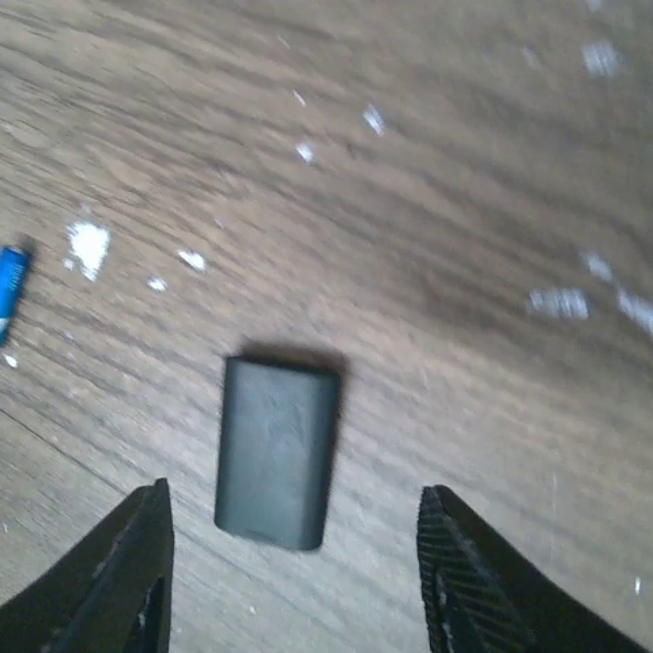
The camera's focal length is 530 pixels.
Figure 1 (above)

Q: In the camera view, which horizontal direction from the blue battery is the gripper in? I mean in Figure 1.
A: right
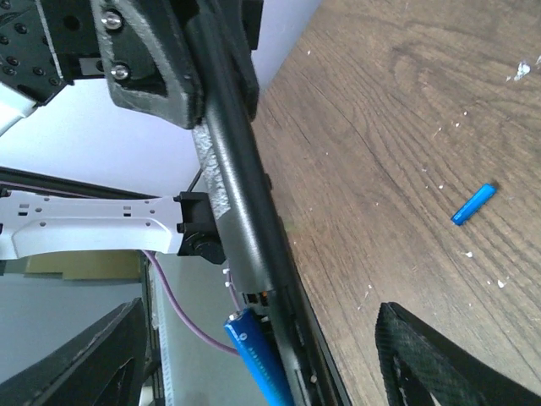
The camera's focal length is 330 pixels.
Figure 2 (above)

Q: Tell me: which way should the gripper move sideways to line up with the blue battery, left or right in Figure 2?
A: right
